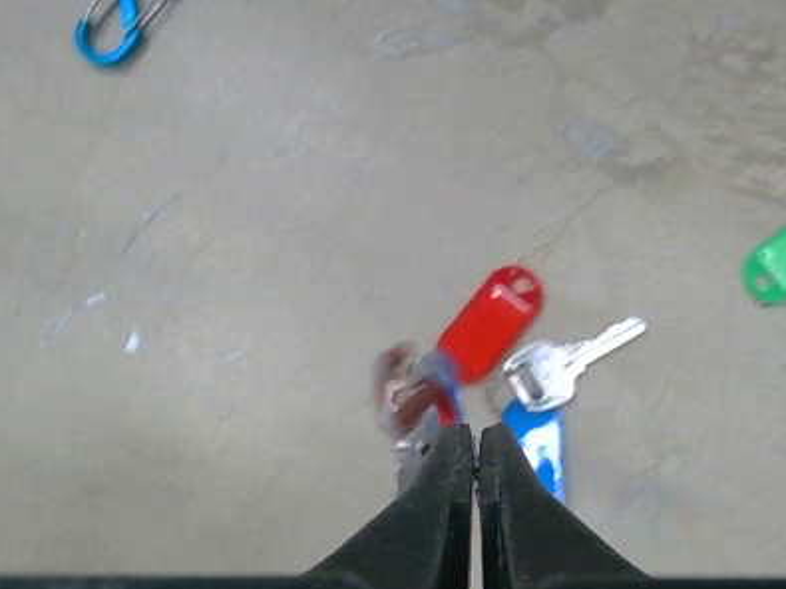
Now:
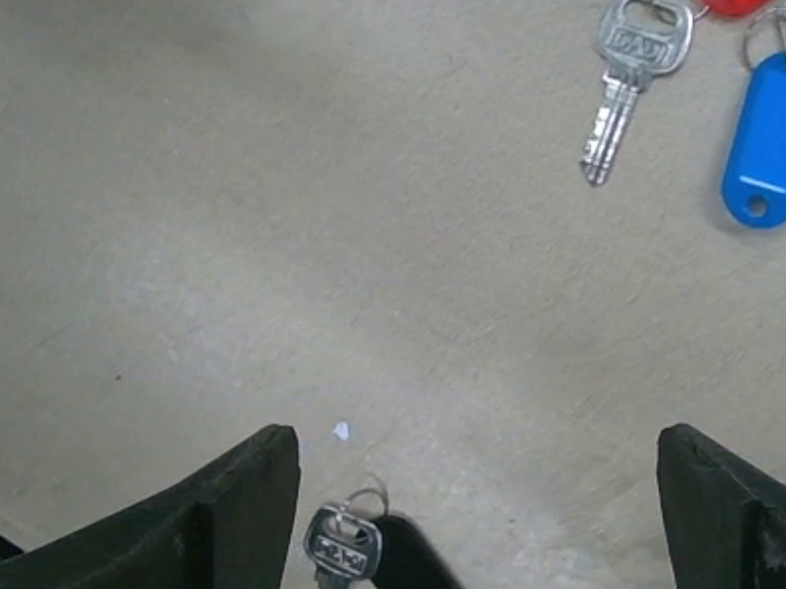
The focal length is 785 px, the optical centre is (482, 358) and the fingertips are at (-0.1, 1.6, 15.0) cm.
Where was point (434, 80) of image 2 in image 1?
[269, 482]
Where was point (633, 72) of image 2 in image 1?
[413, 440]
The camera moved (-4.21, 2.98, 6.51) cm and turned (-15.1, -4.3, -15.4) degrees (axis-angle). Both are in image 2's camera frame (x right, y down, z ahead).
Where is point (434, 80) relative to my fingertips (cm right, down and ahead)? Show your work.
Same point in image 1: (269, 482)
Lens distortion: small
Corrected for the turn = (269, 482) rotated by (15.1, 4.3, 15.4) degrees = (333, 223)
Parallax in y = 223 − 80 = 143 px
Pixels from centre = 223 − 358 = -135 px
Depth = (focal length × move down − pixels from centre × move ahead) / parallax = (785 × 2.98 − (-135) × 6.51) / 143 = (2339.3 − (-878.85)) / 143 = 3218.15 / 143 = 22.5 cm
Right of the camera = (x − centre x) × depth / focal length = (434 − 482) × 22.5 / 785 = -1.4 cm
Down from the camera = (y − centre y) × depth / focal length = (80 − 358) × 22.5 / 785 = -8.0 cm
From the fingertips = (right, down, depth) − fingertips = (-1.4, -8.0, 22.5) − (-0.1, 1.6, 15.0) = (-1.3, -9.6, 7.5) cm
Between the fingers? no
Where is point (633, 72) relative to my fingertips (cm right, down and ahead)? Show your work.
Same point in image 1: (413, 440)
Lens distortion: small
Corrected for the turn = (413, 440) rotated by (15.1, 4.3, 15.4) degrees = (480, 221)
Parallax in x = 480 − 633 = -153 px
Pixels from centre = 480 − 482 = -2 px
Depth = (focal length × move right − pixels from centre × move ahead) / parallax = (785 × (-4.21) − (-2) × 6.51) / (-153) = (-3304.85 − (-13.02)) / (-153) = -3291.83 / (-153) = 21.5 cm
Right of the camera = (x − centre x) × depth / focal length = (633 − 482) × 21.5 / 785 = 4.1 cm
Down from the camera = (y − centre y) × depth / focal length = (72 − 358) × 21.5 / 785 = -7.8 cm
From the fingertips = (right, down, depth) − fingertips = (4.1, -7.8, 21.5) − (-0.1, 1.6, 15.0) = (4.2, -9.4, 6.5) cm
Between the fingers? no
